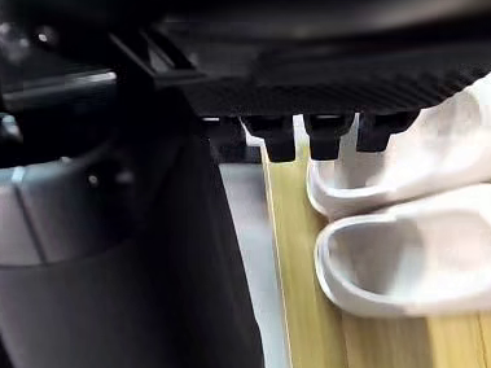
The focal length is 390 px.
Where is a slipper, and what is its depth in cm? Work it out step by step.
Location: (406, 263)
Edge pixels: (417, 201), (445, 314)
Size in the image = √((445 - 417)² + (314 - 201)²) = 116 px
Physical size ≈ 7.8 cm
Depth = focal length × physical size / size in the image = 390 × 7.8 / 116 = 26.2 cm
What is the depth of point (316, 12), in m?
0.05
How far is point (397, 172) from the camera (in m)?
0.28
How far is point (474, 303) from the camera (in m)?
0.24
